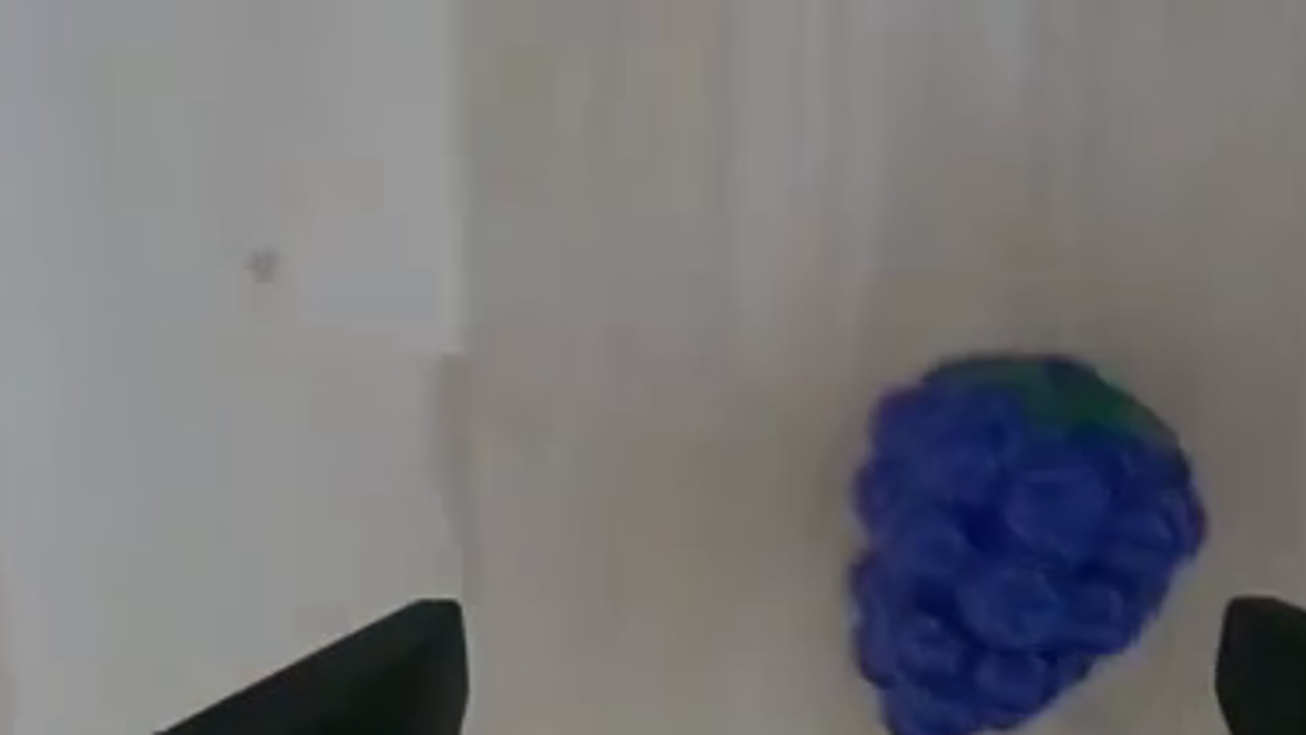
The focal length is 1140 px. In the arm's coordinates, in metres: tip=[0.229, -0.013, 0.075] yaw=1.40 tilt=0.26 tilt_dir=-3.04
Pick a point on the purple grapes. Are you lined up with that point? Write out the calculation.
Purple grapes: at (1024, 537)
Going straight down, the gripper lands at: (850, 549)
Gap right in the picture: about 0.025 m
Gap up in the picture: about 0.003 m
Picture right, in the arm's axes = (cos(yaw), sin(yaw)) = (cos(1.40), sin(1.40)) = (0.170, 0.985)
Picture up, in the arm's axes = (-sin(yaw), cos(yaw)) = (-0.985, 0.170)
Move = gap right * picture right + gap up * picture up = 0.025 * (0.170, 0.985) + 0.003 * (-0.985, 0.170) = (0.001, 0.025) m
New position = tip + move = (0.229, -0.013) + (0.001, 0.025) = (0.230, 0.012) m
Distance to move = sqrt(0.001^2 + 0.025^2) = 0.025 m
Lined up (within 0.02 m)? 0.025 >= 0.02, so no
